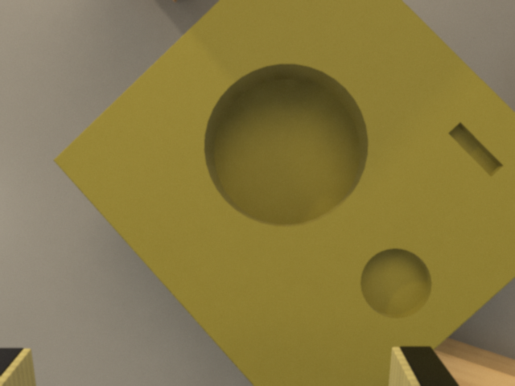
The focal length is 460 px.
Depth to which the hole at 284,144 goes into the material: 2 cm
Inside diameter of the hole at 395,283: 2 cm
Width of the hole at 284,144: 5 cm
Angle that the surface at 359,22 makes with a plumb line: 90 deg
